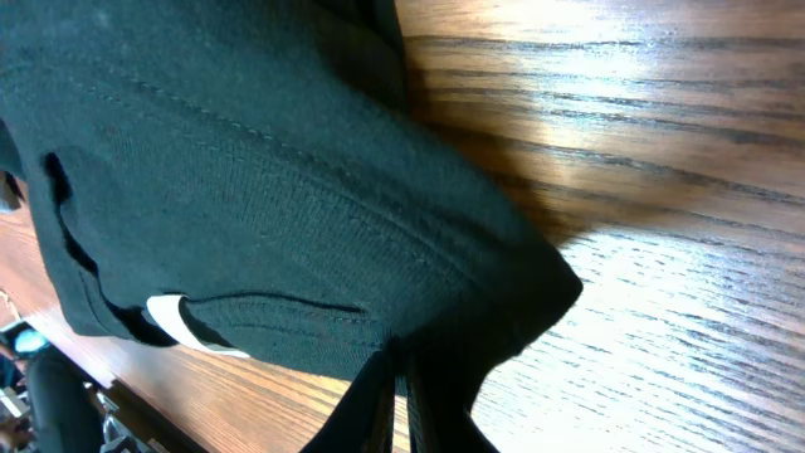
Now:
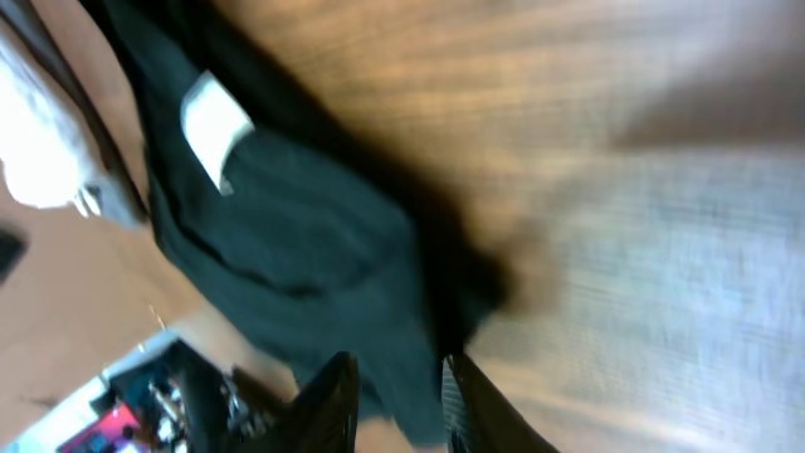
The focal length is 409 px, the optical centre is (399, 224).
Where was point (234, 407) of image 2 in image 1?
[110, 429]
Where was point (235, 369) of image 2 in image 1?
[116, 381]
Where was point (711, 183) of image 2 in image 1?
[756, 343]
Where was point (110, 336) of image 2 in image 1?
out of view
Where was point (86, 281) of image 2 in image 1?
out of view
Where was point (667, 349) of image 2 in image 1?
out of view
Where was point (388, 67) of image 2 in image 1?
hidden
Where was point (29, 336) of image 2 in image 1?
out of view
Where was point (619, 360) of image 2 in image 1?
out of view
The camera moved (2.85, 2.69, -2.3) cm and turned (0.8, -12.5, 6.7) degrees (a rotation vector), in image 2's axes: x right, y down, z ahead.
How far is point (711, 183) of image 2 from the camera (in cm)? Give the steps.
In image 1: (756, 343)
Lens distortion: small
Corrected for the turn = (756, 343) rotated by (-0.8, 12.5, -6.7) degrees = (973, 322)
Disparity in x = 973 - 711 = 262 px
Pixels from centre = 973 - 399 = 574 px
Depth = (focal length * move right - pixels from centre * move ahead) / disparity = (409 * 2.85 - 574 * (-2.3)) / 262 = (1165.65 - (-1320.2)) / 262 = 2485.85 / 262 = 9.5 cm
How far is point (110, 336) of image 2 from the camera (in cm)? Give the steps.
In image 1: out of view, so can't triangulate
Depth: about 81.2 cm
